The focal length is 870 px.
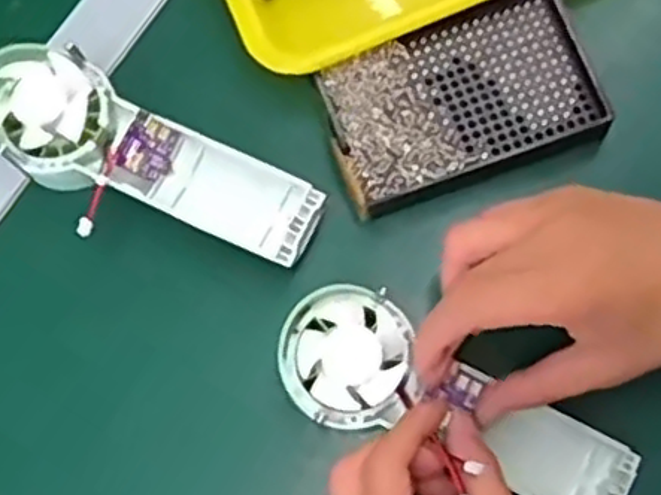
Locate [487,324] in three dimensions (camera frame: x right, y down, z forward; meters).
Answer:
(0.065, 0.032, 0.358)

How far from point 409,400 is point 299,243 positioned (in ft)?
0.303

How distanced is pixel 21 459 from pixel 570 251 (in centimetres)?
32.4

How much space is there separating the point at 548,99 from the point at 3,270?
317 mm

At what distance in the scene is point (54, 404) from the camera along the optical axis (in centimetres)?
50.0

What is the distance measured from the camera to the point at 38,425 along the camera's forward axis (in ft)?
1.629

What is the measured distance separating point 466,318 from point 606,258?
6.2 centimetres

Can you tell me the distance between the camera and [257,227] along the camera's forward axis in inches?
16.91

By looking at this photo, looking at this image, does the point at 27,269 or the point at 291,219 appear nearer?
the point at 291,219

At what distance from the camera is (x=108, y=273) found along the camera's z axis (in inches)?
20.13

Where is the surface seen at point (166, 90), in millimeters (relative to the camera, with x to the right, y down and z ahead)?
(-95, -92, 511)

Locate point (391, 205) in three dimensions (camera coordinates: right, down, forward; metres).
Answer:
(0.032, -0.022, 0.445)

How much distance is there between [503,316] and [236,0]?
0.744 ft

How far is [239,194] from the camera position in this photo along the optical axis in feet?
1.432

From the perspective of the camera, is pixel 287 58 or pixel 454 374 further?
pixel 287 58

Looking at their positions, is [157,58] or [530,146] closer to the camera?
[530,146]

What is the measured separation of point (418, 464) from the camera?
389 millimetres

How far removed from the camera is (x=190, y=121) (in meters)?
0.509

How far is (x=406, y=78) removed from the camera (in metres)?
0.456

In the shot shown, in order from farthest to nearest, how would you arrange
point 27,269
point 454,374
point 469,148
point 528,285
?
1. point 27,269
2. point 469,148
3. point 454,374
4. point 528,285

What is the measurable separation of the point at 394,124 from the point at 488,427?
160 mm

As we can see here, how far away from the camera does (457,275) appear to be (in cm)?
38.7

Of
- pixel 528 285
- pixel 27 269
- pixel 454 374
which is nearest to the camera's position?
pixel 528 285
